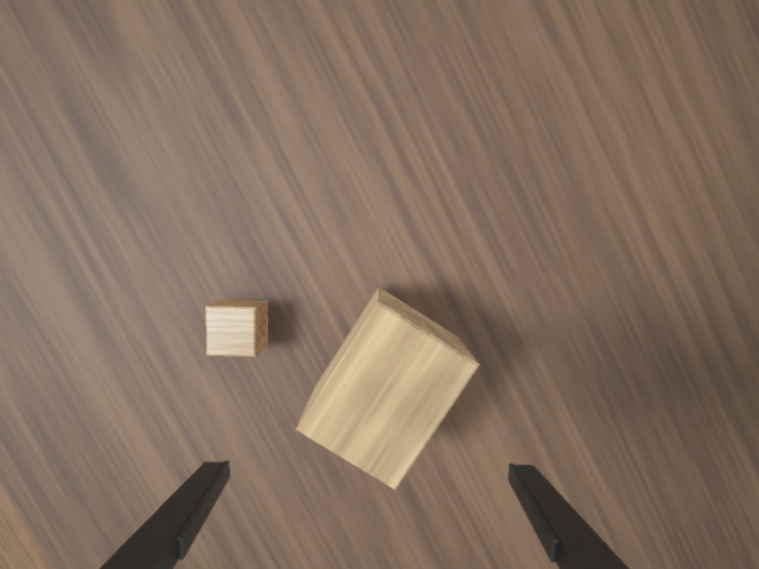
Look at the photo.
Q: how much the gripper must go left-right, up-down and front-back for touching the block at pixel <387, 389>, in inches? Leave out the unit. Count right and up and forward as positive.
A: [+0.3, +0.1, +2.2]
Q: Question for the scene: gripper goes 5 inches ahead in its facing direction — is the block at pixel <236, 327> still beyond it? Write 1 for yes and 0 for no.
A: 0
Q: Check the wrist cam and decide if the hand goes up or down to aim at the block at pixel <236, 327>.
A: up
